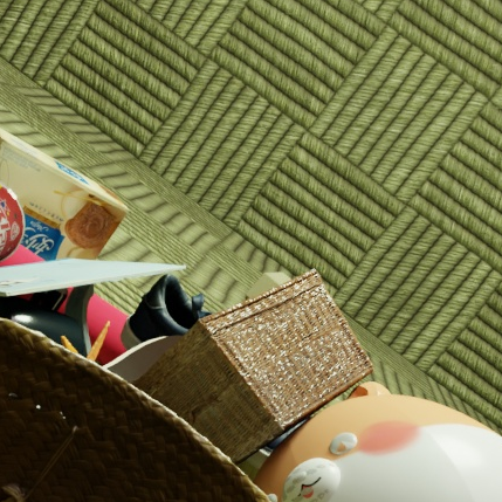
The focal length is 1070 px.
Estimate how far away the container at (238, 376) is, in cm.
96.4
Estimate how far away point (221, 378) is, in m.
1.058
